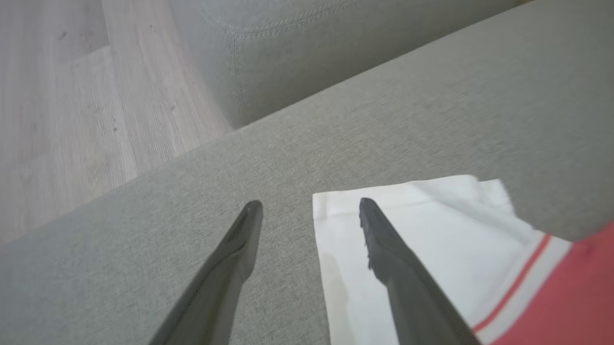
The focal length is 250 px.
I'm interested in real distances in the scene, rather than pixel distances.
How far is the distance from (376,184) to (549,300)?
11.5cm

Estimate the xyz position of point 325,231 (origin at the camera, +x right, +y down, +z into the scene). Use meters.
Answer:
(0.012, 0.037, 0.155)

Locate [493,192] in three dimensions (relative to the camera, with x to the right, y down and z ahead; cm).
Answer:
(12.1, 1.3, 15.5)

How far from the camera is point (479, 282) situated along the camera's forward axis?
0.132m

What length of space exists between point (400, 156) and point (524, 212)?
0.084 metres

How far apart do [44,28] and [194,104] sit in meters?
0.717

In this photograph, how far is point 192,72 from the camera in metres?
0.701

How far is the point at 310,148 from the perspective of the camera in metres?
0.190

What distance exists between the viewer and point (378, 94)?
21.2 centimetres

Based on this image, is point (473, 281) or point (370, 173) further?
point (370, 173)

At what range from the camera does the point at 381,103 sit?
20.5 centimetres

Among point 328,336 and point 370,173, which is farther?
point 370,173

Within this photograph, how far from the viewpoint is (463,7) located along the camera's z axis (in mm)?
368

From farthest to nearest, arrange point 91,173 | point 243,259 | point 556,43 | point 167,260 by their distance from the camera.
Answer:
point 91,173 → point 556,43 → point 167,260 → point 243,259

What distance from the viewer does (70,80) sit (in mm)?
721

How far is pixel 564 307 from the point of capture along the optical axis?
121 mm

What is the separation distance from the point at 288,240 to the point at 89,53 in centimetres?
99.3

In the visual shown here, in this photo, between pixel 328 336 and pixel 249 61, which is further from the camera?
pixel 249 61

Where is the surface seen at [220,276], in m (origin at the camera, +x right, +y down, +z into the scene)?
(-0.025, 0.030, 0.070)

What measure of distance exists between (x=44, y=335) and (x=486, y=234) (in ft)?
0.941

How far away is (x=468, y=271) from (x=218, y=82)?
0.354 meters

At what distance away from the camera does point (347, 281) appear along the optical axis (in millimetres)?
141

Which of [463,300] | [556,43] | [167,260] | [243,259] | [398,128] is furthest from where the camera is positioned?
[556,43]
